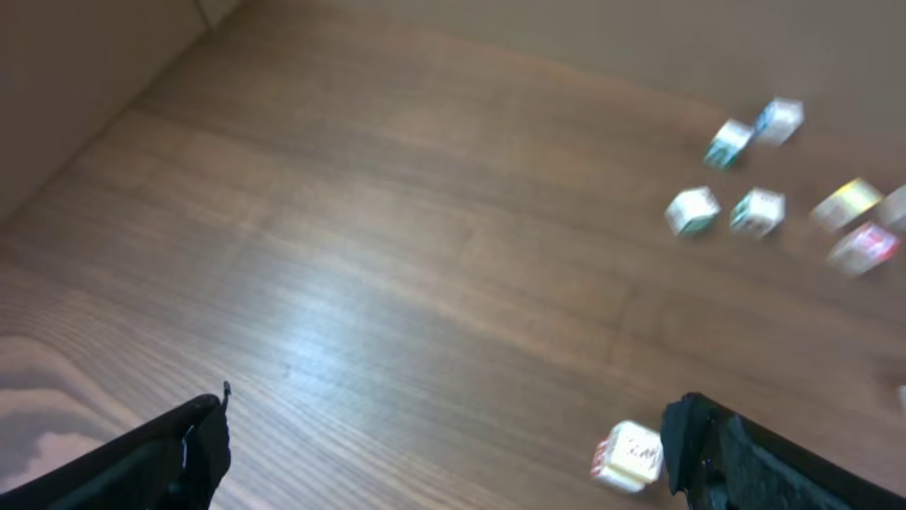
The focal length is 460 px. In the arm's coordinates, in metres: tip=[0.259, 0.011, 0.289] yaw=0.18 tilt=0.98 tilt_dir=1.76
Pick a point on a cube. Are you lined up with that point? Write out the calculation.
Cube: at (694, 210)
Where the gripper would land if lowered vertically: (453, 494)
Offset right in the image ≈ 0.233 m
Offset up in the image ≈ 0.246 m
Image right, in the arm's axes = (cos(yaw), sin(yaw)) = (cos(0.18), sin(0.18)) = (0.984, 0.179)
Image up, in the arm's axes = (-sin(yaw), cos(yaw)) = (-0.179, 0.984)
Move = offset right × image right + offset up × image up = 0.233 × (0.984, 0.179) + 0.246 × (-0.179, 0.984) = (0.185, 0.284) m
Target = tip + move = (0.259, 0.011) + (0.185, 0.284) = (0.444, 0.295) m
Distance to move = √(0.185² + 0.284²) = 0.339 m
Lined up (within 0.02 m)? 0.339 ≥ 0.02, so no
